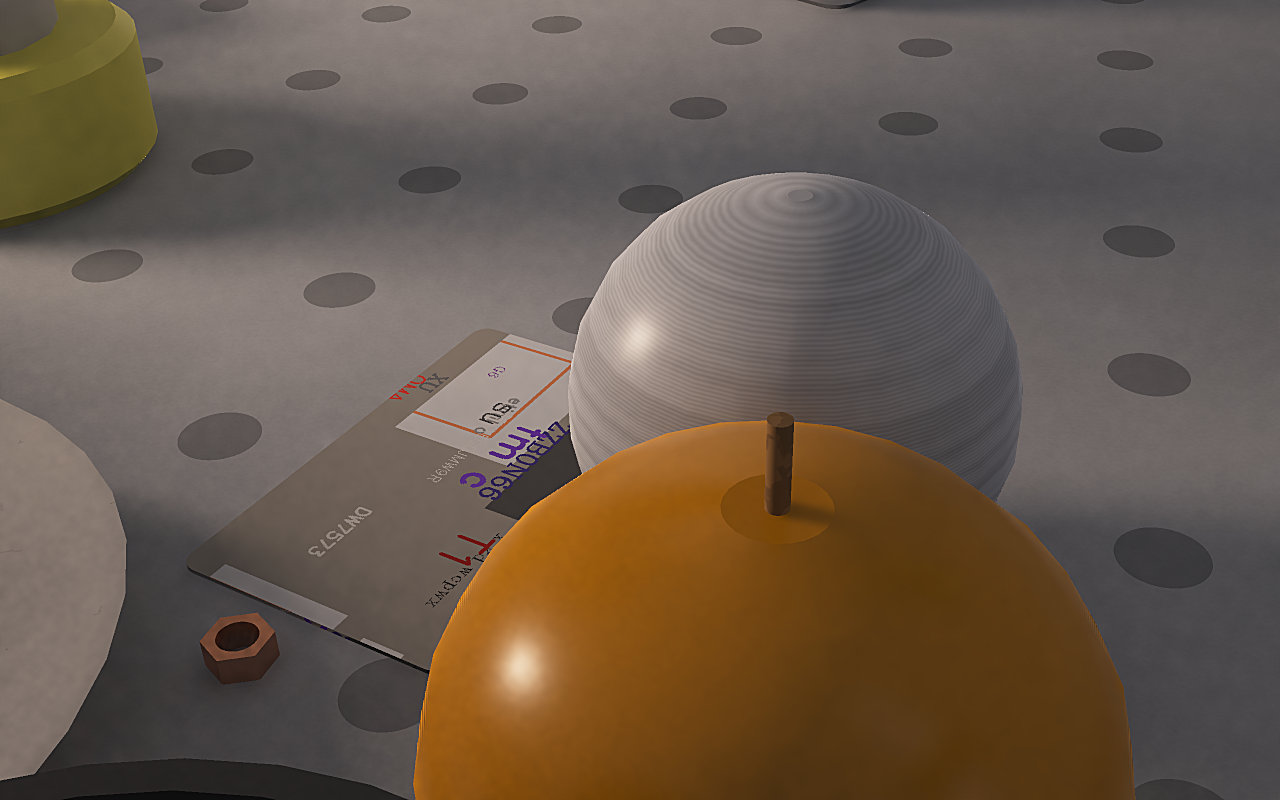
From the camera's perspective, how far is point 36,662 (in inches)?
8.10

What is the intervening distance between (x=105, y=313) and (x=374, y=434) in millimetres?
80

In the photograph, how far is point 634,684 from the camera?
13.0 centimetres

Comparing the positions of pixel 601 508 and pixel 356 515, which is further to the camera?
pixel 356 515

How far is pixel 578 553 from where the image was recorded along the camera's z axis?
0.14m

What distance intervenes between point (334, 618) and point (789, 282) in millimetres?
92

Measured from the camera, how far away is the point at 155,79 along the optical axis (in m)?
0.42

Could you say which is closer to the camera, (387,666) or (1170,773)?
(1170,773)

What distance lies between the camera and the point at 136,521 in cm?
25.5

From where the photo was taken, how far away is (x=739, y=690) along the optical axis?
12.8 cm

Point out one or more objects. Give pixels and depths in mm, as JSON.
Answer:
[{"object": "card", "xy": [408, 499], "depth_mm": 257}]

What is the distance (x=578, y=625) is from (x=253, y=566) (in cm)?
12.2

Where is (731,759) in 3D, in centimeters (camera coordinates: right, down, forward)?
(0.8, 3.0, 12.5)

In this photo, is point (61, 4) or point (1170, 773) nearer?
point (1170, 773)

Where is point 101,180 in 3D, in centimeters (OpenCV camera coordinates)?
(-12.9, -5.3, 35.7)

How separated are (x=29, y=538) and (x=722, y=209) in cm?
11.9

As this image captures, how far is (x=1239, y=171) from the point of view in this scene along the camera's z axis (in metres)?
0.36

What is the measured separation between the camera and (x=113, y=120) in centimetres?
35.6
